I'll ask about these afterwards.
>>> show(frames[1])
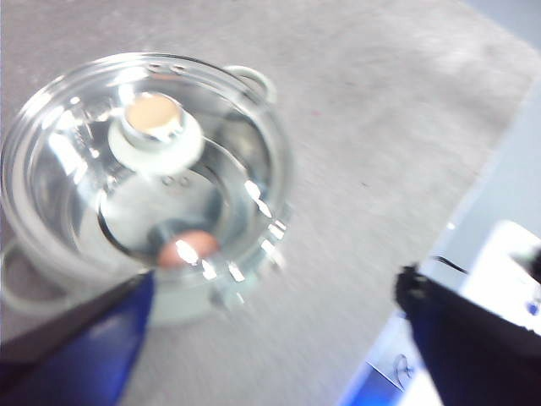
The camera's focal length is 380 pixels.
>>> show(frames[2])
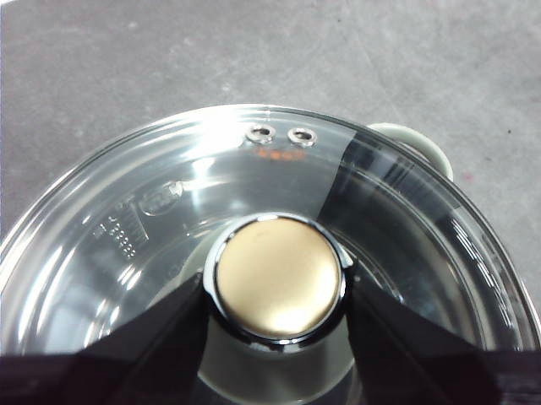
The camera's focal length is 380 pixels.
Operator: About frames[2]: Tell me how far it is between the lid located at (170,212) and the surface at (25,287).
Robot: Around 79 millimeters.
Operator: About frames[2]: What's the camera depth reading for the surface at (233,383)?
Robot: Around 115 millimeters.
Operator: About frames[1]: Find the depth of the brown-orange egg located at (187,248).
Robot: Around 367 millimeters.
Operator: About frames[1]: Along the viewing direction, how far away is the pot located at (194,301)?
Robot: Around 335 millimeters.
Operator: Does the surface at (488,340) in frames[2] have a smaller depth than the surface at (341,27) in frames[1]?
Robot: Yes.
